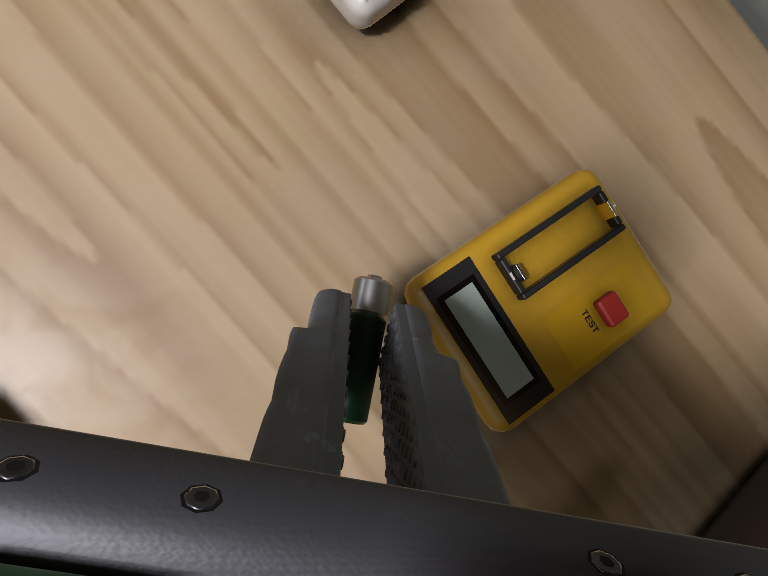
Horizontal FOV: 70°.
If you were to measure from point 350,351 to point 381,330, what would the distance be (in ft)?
0.042

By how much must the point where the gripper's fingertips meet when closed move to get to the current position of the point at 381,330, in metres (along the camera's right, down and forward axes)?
(0.005, 0.000, 0.000)

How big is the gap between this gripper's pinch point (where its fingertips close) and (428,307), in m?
0.056

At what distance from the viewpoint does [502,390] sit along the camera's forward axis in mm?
237

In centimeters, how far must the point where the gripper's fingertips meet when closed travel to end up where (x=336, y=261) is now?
7.5

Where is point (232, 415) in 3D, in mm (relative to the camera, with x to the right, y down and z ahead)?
(-66, 55, 239)

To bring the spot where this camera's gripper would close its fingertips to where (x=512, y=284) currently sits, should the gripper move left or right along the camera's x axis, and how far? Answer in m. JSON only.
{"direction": "right", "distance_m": 0.062}

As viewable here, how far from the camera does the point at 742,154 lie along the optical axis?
30.1 cm

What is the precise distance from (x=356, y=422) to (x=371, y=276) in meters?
0.049

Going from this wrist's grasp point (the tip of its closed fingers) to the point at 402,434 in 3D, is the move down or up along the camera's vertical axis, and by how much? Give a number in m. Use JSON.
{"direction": "down", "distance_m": 0.018}

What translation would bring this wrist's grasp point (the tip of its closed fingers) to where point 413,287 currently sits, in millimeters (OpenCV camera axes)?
(19, -14, 52)

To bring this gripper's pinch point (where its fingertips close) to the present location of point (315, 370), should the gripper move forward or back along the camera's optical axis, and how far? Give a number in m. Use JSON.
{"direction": "back", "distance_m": 0.063}

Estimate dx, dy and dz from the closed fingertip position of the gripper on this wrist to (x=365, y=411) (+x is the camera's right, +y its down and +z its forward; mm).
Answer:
(0, 26, -4)

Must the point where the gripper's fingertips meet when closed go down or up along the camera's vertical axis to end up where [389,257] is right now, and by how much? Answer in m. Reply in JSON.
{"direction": "up", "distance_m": 0.028}

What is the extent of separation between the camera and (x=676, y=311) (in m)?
0.285

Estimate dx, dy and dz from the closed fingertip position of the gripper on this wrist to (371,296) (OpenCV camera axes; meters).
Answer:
(0.002, -0.011, -0.001)

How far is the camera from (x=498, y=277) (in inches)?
9.50

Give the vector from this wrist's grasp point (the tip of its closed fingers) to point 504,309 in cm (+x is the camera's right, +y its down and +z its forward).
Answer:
(5.9, -0.5, 5.6)

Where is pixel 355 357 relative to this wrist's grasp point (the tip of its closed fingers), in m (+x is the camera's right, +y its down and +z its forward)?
(-0.003, 0.009, -0.004)
